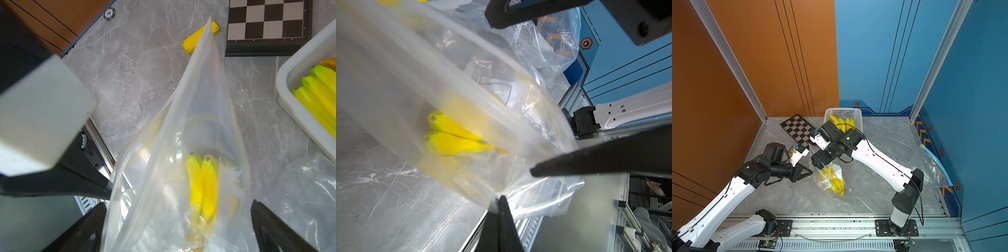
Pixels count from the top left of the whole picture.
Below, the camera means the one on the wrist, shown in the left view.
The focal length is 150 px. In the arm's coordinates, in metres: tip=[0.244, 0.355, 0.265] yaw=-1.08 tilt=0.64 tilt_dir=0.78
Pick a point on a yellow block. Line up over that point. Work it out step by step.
Yellow block: at (190, 45)
Going straight down, the gripper lands at: (203, 167)
Offset right in the image ≈ -0.026 m
Offset up in the image ≈ 0.276 m
Image right, in the arm's axes = (cos(yaw), sin(yaw)) = (cos(-1.08), sin(-1.08)) = (0.471, -0.882)
Image up, in the arm's axes = (-sin(yaw), cos(yaw)) = (0.882, 0.471)
Move = offset right * image right + offset up * image up = -0.026 * (0.471, -0.882) + 0.276 * (0.882, 0.471) = (0.231, 0.153) m
New position = tip + move = (0.244, 0.355) + (0.231, 0.153) = (0.475, 0.508) m
Distance to move = sqrt(0.231^2 + 0.153^2) = 0.277 m
Already lined up (within 0.02 m)? 0.277 >= 0.02, so no
